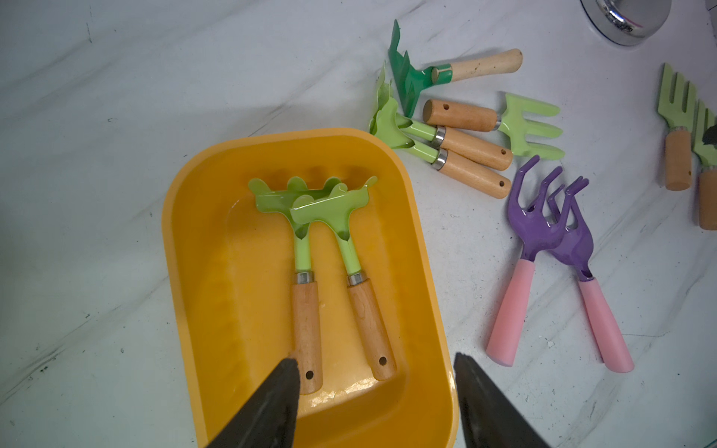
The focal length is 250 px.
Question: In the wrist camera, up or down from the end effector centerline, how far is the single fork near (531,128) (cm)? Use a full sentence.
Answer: In the eye-in-hand camera, the up/down gap between the gripper's aim and the single fork near (531,128) is 4.9 cm up.

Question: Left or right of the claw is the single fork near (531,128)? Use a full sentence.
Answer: From the hand's current position, the single fork near (531,128) is to the right.

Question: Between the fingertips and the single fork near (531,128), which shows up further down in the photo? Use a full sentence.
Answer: In the photo, the fingertips appear further down.

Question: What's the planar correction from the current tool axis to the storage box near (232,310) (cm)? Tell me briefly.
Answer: Shift 11.2 cm left and 6.4 cm down.

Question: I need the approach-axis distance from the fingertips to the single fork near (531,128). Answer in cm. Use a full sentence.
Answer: To be level with the single fork near (531,128), the gripper must still advance 24.7 cm.

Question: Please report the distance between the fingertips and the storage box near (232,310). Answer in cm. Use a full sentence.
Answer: The storage box near (232,310) is located 15.8 cm from the end effector's fingertips.

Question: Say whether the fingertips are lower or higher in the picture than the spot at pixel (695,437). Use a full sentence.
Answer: The fingertips are higher in the picture.

